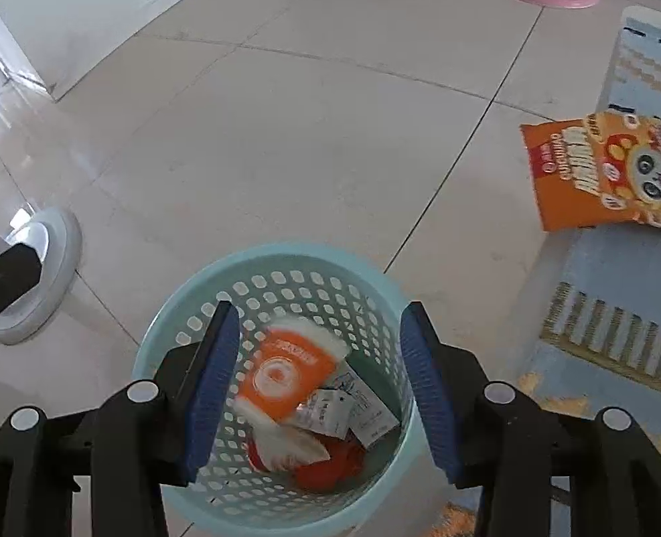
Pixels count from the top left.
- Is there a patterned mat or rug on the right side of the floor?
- Yes, a light blue patterned mat lies on the right side of the floor.
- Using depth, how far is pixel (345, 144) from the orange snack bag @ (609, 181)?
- About 66.9 cm
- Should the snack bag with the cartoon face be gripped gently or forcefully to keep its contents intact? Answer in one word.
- Gently
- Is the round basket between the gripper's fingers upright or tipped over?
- Upright
